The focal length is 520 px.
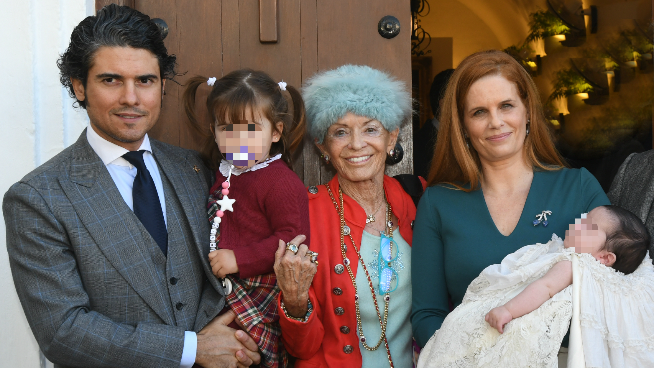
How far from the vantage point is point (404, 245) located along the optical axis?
237 cm

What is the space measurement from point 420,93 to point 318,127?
10.6 feet

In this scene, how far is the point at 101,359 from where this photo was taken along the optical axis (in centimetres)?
180

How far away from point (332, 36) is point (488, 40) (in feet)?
10.9

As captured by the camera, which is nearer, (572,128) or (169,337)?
(169,337)

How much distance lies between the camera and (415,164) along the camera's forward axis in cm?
345

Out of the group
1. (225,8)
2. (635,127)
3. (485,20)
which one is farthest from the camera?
(485,20)

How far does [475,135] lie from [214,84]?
1.20m

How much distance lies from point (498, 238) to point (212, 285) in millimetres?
1188

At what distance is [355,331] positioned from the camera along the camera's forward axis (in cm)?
221

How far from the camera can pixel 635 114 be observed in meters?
4.39

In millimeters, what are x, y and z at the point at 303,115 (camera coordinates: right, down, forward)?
(-115, -326, 2467)

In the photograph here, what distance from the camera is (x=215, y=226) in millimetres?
2117

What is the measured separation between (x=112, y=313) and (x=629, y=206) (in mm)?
2114

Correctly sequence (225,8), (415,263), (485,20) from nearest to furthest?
(415,263)
(225,8)
(485,20)

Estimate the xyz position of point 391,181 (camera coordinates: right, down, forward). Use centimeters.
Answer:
(32, -1, 255)

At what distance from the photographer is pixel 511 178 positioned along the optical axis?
2.28 metres

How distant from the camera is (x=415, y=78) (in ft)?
17.9

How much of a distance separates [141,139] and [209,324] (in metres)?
0.79

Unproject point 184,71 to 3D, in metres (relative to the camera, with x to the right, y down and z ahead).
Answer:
(-0.74, -0.59, 2.70)

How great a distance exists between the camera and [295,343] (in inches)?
82.6

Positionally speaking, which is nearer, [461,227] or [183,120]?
[461,227]
